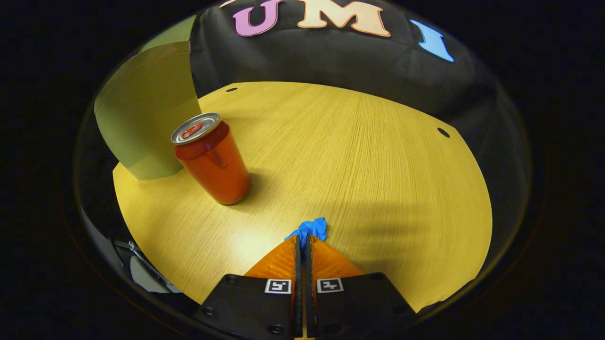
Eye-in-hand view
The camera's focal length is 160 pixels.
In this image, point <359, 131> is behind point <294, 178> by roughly eight centimetres.
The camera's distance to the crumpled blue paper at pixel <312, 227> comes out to seventeen centimetres.
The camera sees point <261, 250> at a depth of sixteen centimetres.
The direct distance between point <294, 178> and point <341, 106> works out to thirty-three centimetres.
